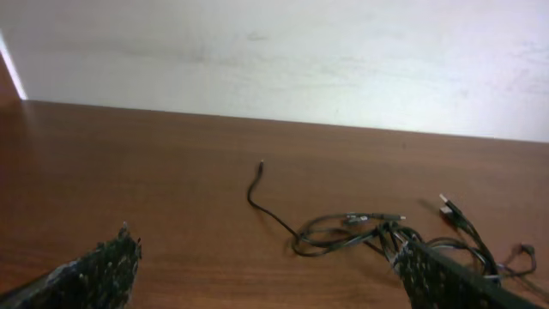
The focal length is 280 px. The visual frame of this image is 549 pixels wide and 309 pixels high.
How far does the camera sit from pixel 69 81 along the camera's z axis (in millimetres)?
593

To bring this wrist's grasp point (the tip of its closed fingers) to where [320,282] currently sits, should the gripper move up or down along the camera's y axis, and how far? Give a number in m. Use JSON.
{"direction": "down", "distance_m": 0.096}

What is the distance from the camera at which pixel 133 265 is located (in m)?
0.092

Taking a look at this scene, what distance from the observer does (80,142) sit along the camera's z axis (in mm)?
478

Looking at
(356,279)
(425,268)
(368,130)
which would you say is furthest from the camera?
(368,130)

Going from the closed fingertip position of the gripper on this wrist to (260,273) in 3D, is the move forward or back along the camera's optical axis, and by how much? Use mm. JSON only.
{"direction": "forward", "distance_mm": 191}

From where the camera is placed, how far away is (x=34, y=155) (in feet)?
1.421

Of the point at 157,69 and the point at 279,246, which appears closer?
the point at 279,246

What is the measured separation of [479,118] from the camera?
2.032 feet

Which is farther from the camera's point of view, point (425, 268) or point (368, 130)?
point (368, 130)

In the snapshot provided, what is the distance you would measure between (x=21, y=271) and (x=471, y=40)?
0.760 meters

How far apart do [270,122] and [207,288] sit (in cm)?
40.6

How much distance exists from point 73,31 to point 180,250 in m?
0.513

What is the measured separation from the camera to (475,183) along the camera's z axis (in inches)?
18.49

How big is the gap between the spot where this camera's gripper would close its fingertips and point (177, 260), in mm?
233

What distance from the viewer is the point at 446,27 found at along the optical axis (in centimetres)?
52.6

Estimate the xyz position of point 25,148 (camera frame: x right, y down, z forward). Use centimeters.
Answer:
(-40.8, -1.2, 45.0)

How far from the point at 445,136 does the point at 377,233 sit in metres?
0.410

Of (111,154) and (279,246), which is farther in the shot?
(111,154)

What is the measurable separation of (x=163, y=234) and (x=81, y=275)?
0.272 m

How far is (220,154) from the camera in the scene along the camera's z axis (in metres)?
0.482

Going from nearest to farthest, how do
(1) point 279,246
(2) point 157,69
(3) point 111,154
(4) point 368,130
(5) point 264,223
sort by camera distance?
(1) point 279,246 < (5) point 264,223 < (3) point 111,154 < (2) point 157,69 < (4) point 368,130

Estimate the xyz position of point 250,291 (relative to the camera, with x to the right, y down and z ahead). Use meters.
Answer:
(-0.023, 0.132, 0.268)

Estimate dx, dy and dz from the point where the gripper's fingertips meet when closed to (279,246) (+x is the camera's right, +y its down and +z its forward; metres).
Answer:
(0.006, 0.071, 0.223)

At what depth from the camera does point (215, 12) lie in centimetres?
52.0

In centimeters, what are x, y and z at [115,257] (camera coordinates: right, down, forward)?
(-4.7, 3.0, 8.0)

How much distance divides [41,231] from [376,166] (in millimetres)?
482
